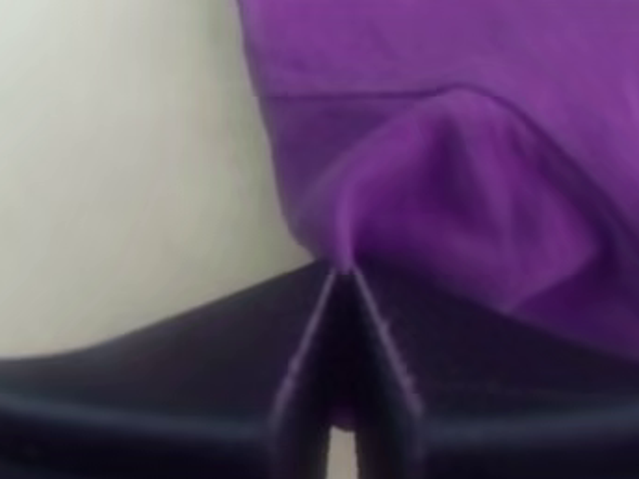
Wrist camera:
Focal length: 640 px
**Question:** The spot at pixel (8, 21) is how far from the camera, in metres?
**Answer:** Roughly 0.154 m.

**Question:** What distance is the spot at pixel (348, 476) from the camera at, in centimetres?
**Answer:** 13.8 cm.

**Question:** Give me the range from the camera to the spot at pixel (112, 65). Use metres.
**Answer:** That's 0.147 m.

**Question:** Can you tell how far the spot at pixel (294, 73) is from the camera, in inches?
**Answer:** Close to 4.7 in.

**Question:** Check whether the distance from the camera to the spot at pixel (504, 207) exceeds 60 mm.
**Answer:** Yep.

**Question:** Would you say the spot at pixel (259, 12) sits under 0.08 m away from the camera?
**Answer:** Nope.

